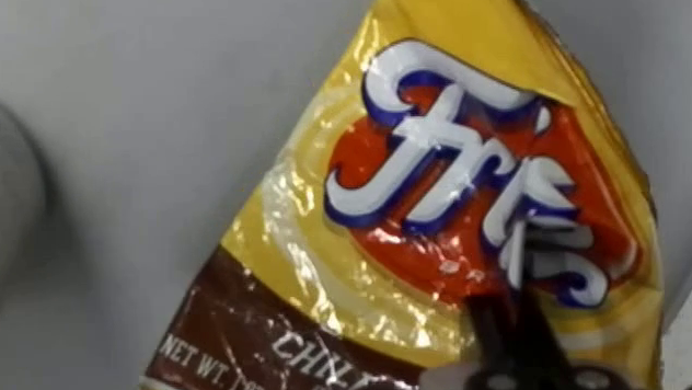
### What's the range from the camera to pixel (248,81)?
19.4cm

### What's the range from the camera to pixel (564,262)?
15.3cm

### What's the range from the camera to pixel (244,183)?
19.9cm

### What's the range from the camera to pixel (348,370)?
16.0cm

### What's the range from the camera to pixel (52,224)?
19.1cm

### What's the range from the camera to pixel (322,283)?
15.9cm

